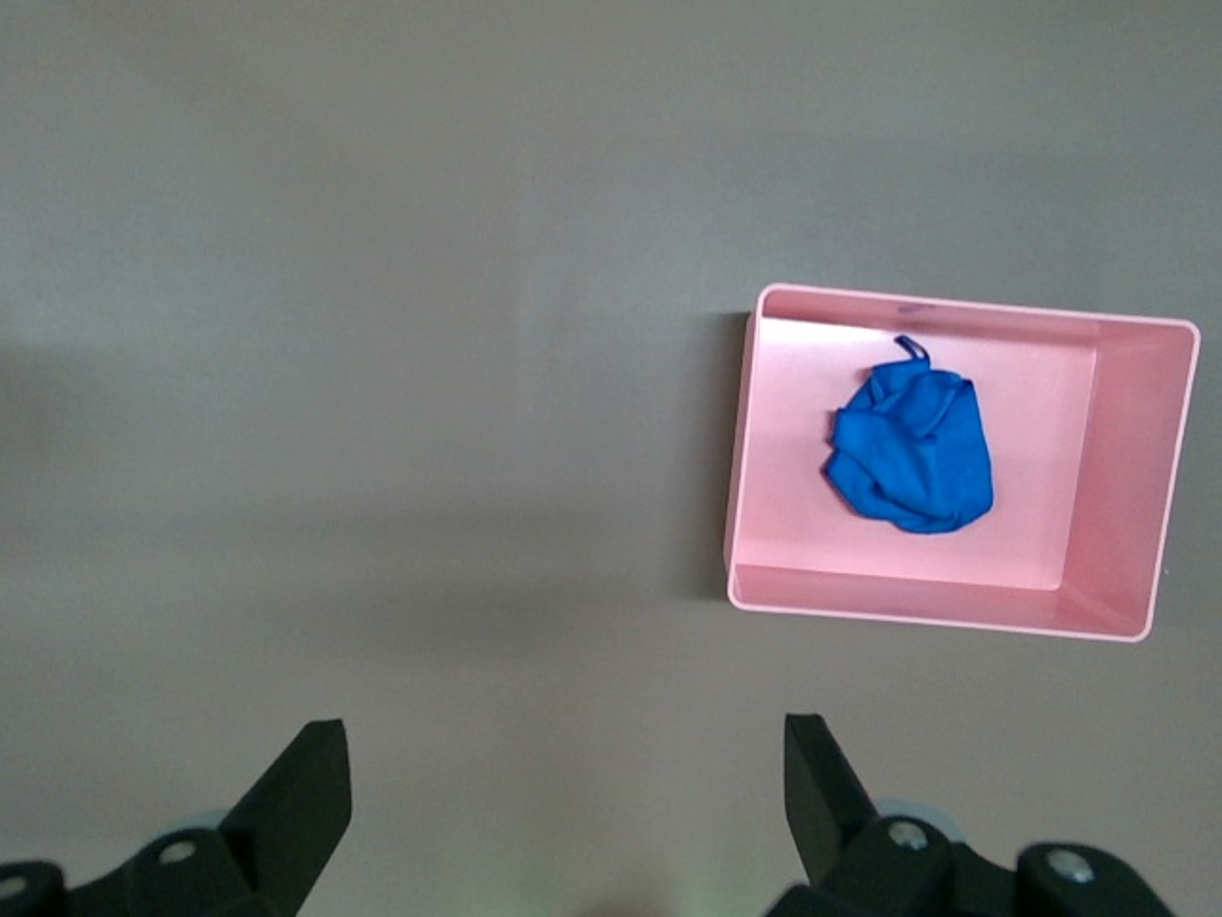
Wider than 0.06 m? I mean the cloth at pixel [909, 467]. yes
